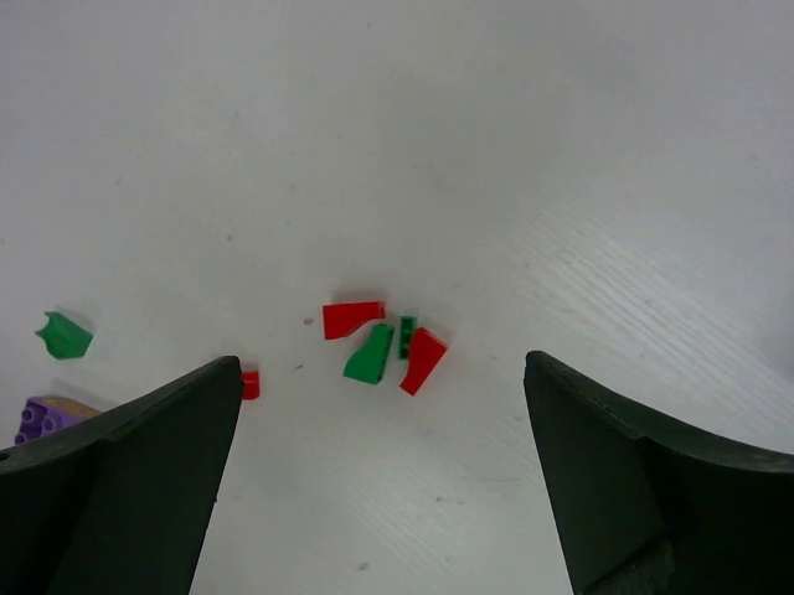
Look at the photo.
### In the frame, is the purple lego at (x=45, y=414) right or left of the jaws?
left

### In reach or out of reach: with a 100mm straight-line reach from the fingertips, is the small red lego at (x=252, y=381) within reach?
No.

